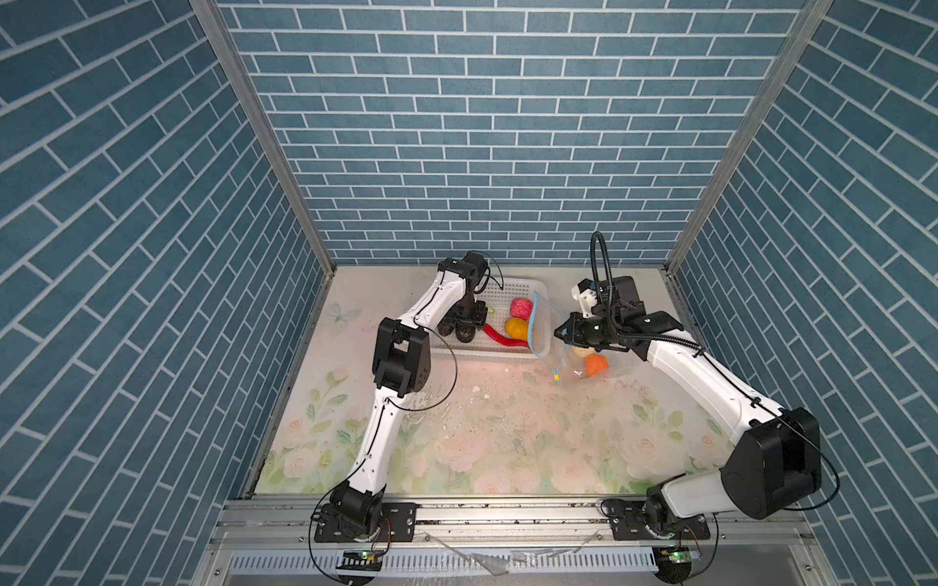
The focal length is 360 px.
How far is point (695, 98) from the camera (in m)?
0.86
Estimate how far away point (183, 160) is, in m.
0.67
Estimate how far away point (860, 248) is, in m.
0.64
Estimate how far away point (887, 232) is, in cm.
59.8
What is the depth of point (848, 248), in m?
0.66
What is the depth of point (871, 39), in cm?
62.8
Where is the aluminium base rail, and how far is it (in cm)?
(256, 542), 73.6 cm
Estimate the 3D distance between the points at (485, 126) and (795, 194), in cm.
70.9
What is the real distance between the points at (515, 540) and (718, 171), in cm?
106.0
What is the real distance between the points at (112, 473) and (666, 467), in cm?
103.0
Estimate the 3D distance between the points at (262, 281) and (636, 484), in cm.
102.2
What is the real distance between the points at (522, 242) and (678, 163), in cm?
49.3
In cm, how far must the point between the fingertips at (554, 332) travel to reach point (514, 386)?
21.1
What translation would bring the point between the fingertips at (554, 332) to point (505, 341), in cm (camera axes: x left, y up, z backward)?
10.6, -4.2, -17.8
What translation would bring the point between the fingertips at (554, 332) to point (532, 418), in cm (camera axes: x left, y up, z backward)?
4.5, -22.1, -6.4
